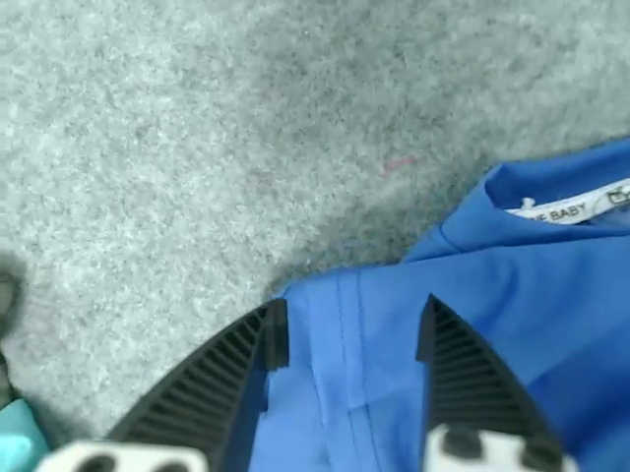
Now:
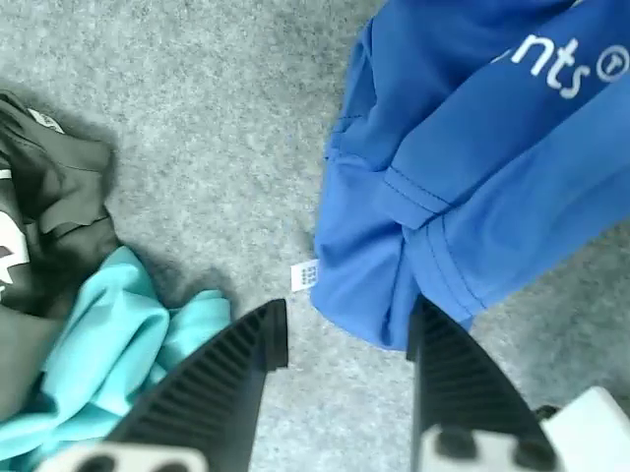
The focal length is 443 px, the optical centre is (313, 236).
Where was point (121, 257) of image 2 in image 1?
[14, 418]
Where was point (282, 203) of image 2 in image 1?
hidden
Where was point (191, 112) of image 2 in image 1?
[127, 259]
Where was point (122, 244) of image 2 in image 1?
[18, 396]
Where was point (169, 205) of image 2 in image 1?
[85, 359]
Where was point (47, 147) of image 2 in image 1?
out of view
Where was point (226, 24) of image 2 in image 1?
[186, 169]
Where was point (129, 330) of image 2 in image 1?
out of view
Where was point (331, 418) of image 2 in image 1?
out of view
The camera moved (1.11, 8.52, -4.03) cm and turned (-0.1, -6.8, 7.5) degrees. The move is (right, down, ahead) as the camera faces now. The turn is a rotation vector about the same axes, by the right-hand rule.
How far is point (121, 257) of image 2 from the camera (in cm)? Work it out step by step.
Match in image 1: (14, 418)
Lens distortion: small
With the camera's turn undone = (14, 418) rotated by (0.1, 6.8, -7.5) degrees = (109, 437)
Parallax in y = 437 - 257 = 180 px
Pixels from centre = 437 - 236 = 201 px
Depth = (focal length * move down - pixels from centre * move ahead) / parallax = (443 * 8.52 - 201 * (-4.03)) / 180 = (3774.36 - (-810.03)) / 180 = 4584.39 / 180 = 25.5 cm
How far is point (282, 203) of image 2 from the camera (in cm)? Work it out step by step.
Match in image 1: hidden, so can't triangulate
Estimated depth: about 24.2 cm
